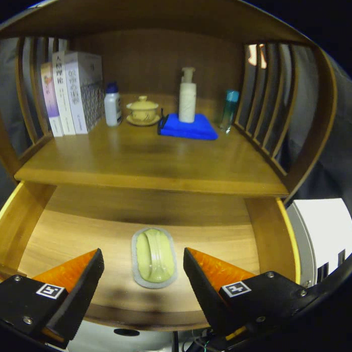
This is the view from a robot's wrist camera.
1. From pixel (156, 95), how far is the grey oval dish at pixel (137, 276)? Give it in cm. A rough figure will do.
Roughly 52 cm.
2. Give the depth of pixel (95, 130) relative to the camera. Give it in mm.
Approximately 369 mm.
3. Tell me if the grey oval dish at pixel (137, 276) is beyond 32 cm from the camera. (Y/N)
N
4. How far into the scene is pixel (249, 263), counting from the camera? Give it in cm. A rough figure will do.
Estimated at 26 cm.
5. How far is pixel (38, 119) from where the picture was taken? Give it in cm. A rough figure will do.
Approximately 26 cm.
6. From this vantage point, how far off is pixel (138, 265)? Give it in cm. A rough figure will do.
The depth is 22 cm.
